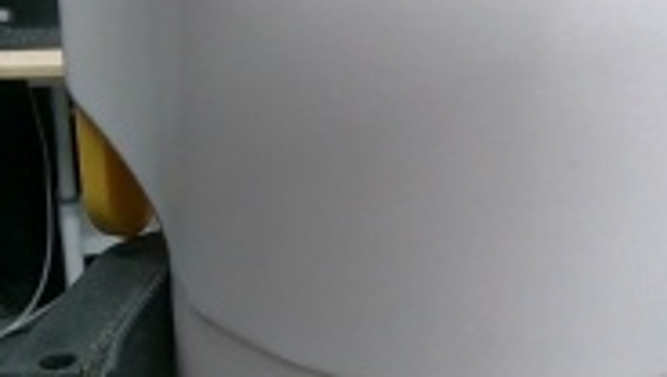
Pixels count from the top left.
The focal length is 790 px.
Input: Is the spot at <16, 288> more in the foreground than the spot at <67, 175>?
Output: no
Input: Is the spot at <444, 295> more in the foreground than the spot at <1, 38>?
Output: yes
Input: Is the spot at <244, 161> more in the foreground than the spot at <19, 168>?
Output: yes
